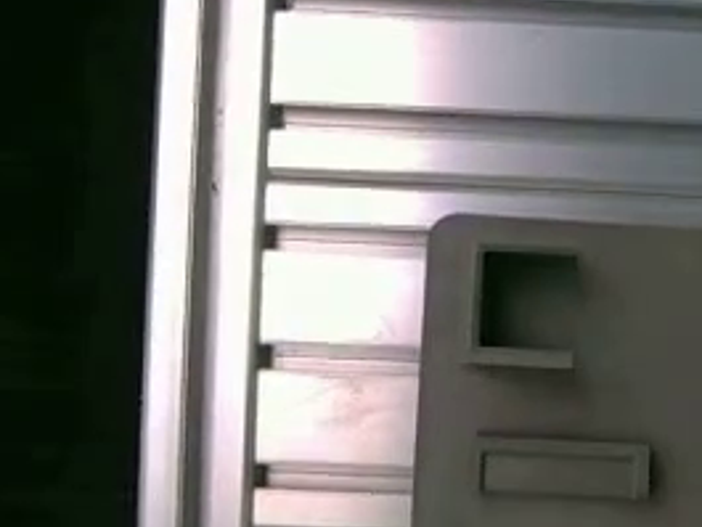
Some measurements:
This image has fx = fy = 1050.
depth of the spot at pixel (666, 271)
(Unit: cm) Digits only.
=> 33.3
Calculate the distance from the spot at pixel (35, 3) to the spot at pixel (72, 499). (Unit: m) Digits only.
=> 0.541
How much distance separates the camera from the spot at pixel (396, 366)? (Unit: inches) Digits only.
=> 13.8
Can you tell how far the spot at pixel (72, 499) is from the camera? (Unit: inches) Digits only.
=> 47.1
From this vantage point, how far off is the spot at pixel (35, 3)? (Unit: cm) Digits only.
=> 123.1
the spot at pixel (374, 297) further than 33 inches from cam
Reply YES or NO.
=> NO
